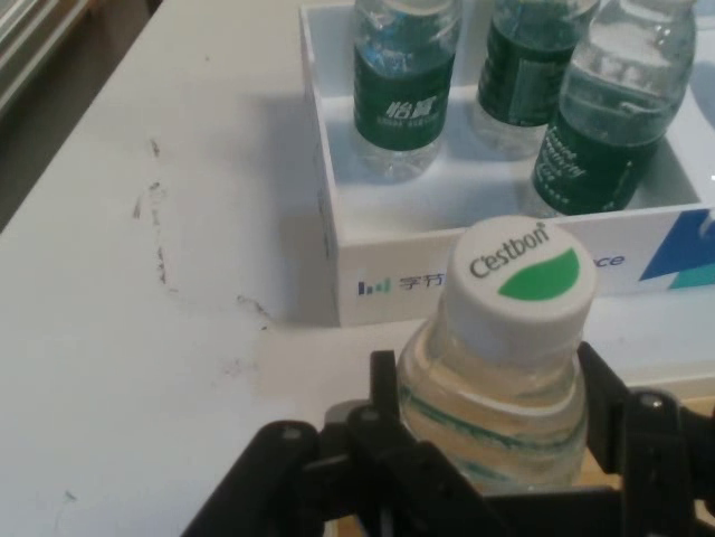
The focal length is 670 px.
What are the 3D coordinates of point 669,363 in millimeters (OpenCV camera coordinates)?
(173, 53, 379)

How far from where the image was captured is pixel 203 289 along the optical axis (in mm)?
398

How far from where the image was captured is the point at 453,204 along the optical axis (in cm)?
44.1

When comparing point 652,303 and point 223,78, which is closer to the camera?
point 652,303

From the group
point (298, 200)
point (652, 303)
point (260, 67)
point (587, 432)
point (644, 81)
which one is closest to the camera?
point (587, 432)

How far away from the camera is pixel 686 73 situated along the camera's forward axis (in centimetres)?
32.3

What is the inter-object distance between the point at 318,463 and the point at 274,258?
291 millimetres

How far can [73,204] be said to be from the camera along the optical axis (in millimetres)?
433

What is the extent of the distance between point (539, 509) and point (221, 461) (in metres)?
0.253

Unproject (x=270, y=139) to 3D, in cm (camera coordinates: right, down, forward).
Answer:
(-6.1, -9.0, 47.3)

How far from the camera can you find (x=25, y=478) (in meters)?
0.331

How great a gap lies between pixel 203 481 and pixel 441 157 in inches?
10.26

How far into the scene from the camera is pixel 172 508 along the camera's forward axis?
12.78 inches

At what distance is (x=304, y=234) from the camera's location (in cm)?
42.4

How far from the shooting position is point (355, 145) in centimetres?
44.7

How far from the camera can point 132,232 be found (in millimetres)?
421

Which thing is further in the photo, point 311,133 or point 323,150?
point 311,133

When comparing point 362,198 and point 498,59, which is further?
point 362,198

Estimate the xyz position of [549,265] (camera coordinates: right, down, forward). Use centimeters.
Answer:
(4.3, 0.0, 15.2)

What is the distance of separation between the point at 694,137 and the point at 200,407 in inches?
12.15

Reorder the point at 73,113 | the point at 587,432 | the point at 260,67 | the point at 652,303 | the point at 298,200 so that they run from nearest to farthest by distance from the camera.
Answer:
the point at 587,432 < the point at 652,303 < the point at 298,200 < the point at 260,67 < the point at 73,113

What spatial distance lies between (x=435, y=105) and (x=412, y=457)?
0.318 m

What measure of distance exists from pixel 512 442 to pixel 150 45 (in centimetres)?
46.9
